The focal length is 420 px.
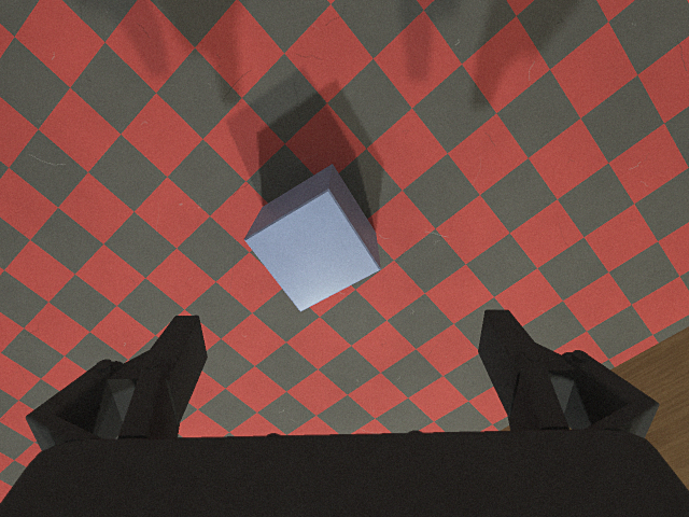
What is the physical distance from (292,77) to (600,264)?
20.8 cm

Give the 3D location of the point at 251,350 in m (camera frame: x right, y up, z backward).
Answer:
(-0.063, -0.062, -0.287)

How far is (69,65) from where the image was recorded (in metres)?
0.211

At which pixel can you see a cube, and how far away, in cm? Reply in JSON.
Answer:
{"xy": [314, 239], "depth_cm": 19.9}

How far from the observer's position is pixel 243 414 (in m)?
0.313

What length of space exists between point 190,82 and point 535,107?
0.176 metres

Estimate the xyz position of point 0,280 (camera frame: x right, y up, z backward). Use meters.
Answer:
(-0.216, -0.014, -0.266)

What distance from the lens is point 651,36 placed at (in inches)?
7.93

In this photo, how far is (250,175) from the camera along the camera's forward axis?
0.767ft

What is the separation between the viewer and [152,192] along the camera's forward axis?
9.40 inches

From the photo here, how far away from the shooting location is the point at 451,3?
19.7cm

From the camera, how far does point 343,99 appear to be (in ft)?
0.708

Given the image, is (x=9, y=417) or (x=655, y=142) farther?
(x=9, y=417)

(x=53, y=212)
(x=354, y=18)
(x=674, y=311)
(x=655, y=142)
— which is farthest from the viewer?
(x=674, y=311)

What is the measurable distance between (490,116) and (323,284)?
12.2cm

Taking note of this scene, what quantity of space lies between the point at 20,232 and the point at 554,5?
31.1cm

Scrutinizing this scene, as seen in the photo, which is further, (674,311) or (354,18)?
(674,311)

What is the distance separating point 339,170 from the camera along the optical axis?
0.761 feet
